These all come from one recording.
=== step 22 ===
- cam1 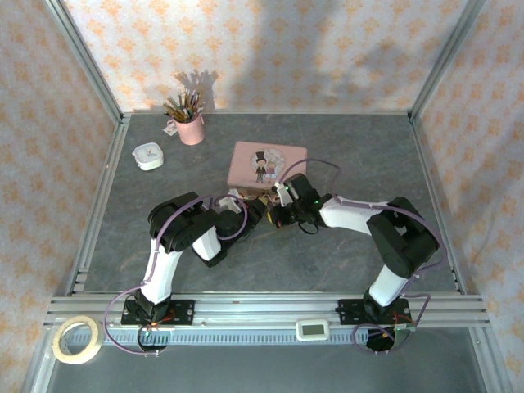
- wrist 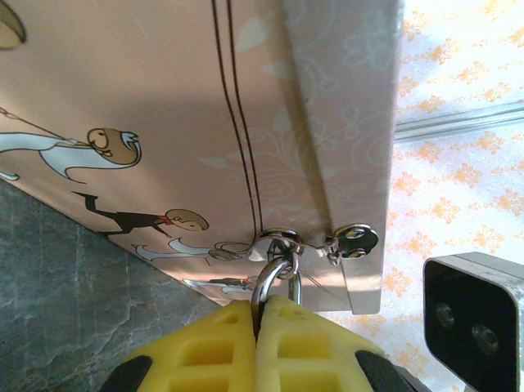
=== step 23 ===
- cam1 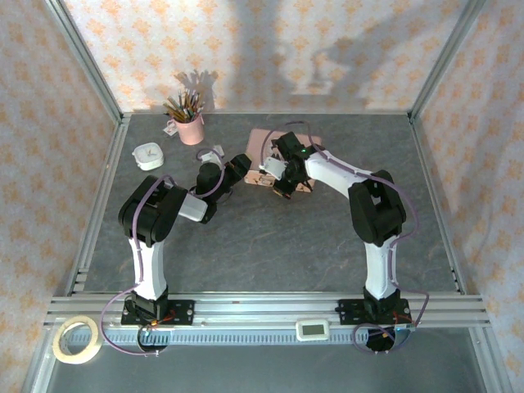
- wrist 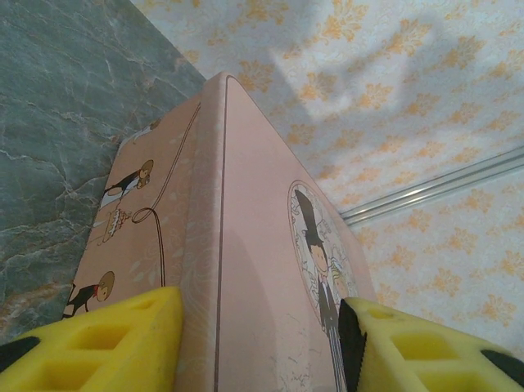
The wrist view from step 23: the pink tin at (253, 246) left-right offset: left 0.3 centimeters
